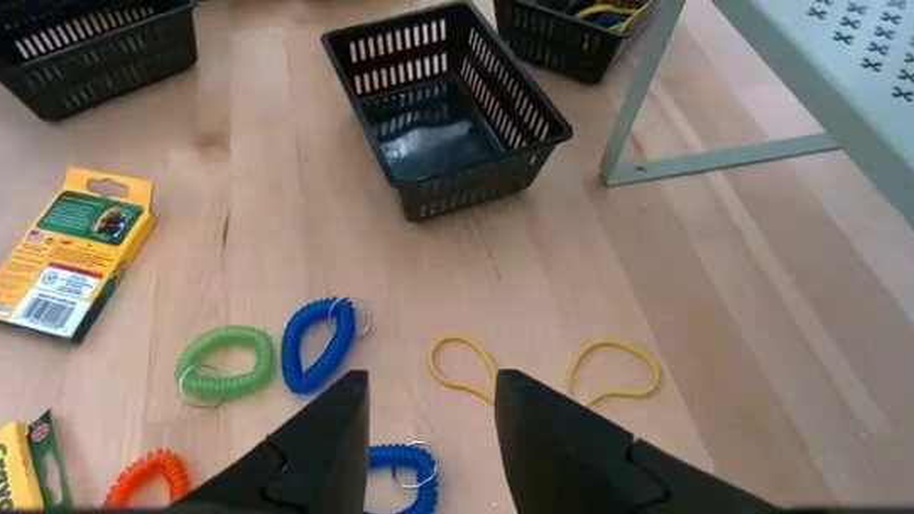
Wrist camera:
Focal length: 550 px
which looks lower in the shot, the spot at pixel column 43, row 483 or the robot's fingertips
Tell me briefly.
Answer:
In the shot, the spot at pixel column 43, row 483 appears lower than the robot's fingertips.
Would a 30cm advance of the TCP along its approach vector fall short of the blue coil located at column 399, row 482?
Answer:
Nope
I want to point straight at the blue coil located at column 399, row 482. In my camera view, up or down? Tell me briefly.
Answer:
Down in the wrist-cam view.
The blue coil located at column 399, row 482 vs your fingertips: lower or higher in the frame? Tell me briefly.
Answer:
In the frame, the blue coil located at column 399, row 482 appears lower than the fingertips.
